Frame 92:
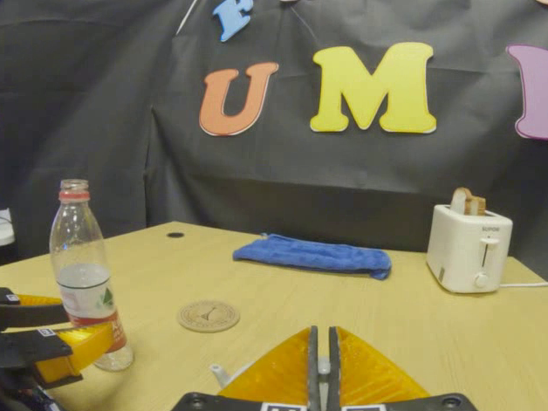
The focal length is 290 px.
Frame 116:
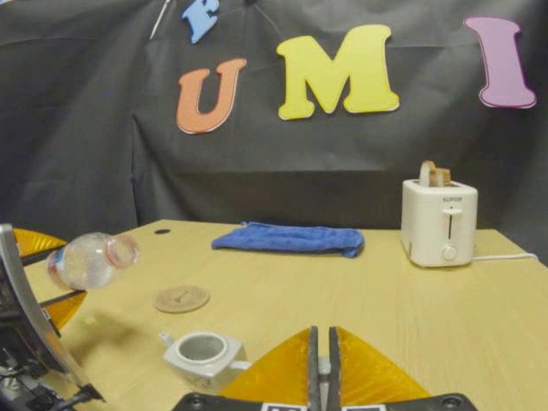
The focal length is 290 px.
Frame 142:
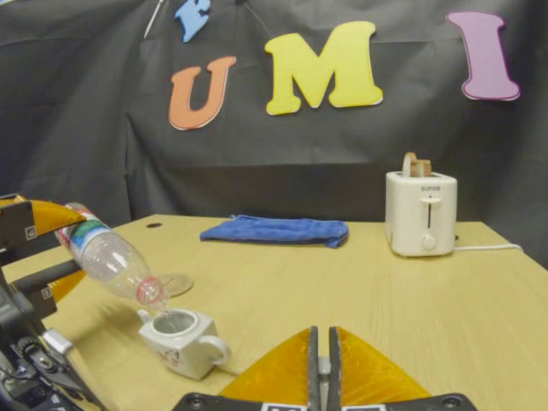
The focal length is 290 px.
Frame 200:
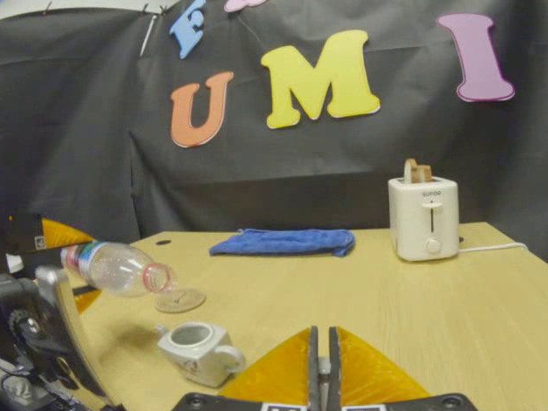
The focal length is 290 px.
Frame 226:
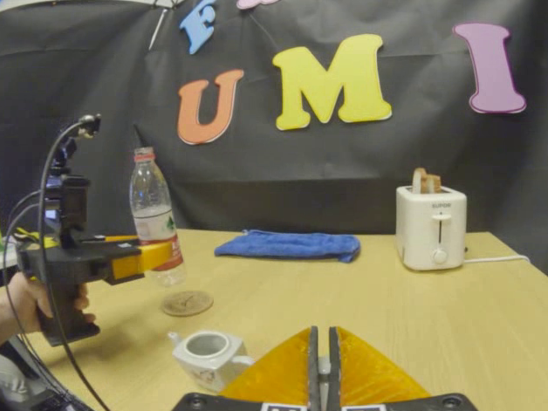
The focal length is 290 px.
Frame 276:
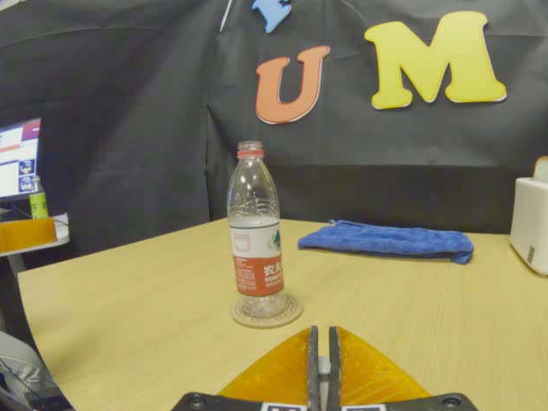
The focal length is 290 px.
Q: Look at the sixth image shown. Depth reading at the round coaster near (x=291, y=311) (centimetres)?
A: 31.8
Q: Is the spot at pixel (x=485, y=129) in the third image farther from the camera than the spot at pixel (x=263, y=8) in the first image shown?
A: No.
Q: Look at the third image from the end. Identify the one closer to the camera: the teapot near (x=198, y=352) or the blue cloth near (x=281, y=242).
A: teapot
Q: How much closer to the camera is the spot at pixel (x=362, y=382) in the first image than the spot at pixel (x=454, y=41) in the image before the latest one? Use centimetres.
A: 41.4
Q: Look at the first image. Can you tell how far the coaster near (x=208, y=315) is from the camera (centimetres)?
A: 37.5
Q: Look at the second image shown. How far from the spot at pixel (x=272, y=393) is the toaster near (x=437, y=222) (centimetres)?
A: 44.4
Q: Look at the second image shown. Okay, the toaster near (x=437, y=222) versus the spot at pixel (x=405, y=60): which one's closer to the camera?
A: toaster near (x=437, y=222)
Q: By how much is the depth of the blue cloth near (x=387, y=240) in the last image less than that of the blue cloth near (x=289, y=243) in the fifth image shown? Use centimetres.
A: 18.4
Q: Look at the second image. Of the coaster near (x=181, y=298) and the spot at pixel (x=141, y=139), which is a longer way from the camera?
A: spot at pixel (x=141, y=139)
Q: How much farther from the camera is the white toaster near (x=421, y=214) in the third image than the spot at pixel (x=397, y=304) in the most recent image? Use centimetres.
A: 13.0
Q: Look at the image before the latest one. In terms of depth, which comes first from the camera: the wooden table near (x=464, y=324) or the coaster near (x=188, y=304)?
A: wooden table
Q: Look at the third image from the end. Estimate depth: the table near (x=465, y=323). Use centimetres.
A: 24.4
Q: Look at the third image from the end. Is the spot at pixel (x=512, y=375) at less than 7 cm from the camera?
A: No.
